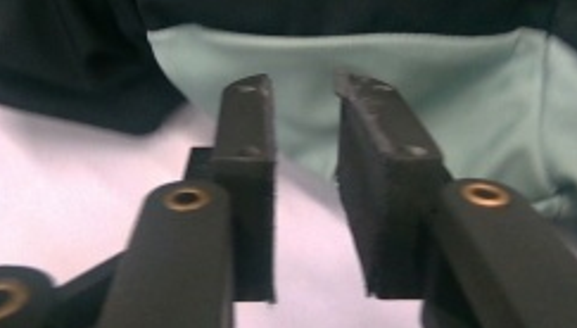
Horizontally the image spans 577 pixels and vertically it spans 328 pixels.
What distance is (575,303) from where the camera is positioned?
0.185 ft

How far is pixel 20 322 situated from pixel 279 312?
4.72 inches

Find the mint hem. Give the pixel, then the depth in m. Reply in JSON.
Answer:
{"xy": [430, 84], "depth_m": 0.142}

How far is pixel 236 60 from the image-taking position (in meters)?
0.135

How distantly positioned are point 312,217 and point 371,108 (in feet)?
0.267

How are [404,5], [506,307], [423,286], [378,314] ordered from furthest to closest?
[378,314], [404,5], [423,286], [506,307]

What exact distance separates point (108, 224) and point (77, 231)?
14 mm

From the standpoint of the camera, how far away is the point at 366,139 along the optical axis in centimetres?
8.9

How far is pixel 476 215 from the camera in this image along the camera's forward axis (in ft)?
0.231

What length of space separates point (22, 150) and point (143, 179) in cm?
6.4

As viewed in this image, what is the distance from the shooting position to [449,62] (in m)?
0.140

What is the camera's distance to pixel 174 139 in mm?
195

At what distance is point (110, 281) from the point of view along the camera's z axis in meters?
0.068

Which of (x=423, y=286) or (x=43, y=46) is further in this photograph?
(x=43, y=46)

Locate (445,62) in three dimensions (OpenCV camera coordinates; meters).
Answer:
(0.042, -0.027, 0.139)

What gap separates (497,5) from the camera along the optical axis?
0.456 ft

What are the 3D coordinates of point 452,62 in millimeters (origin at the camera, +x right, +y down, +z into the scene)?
(44, -27, 140)
